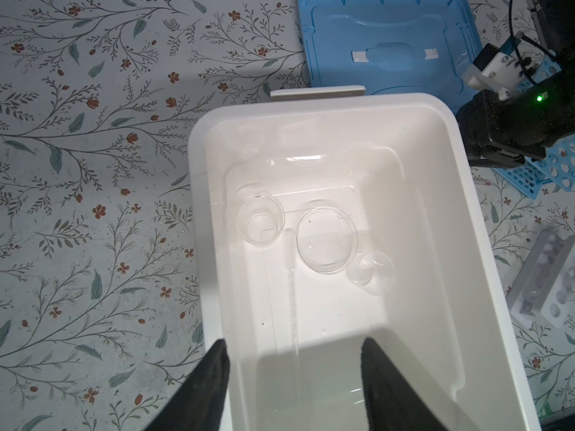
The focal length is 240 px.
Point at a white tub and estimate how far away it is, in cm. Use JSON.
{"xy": [369, 155], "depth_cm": 29.2}
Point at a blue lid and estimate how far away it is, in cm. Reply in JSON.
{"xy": [393, 45], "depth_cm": 43.6}
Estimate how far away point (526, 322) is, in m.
0.385
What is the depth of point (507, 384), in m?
0.193
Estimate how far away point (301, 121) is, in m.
0.211
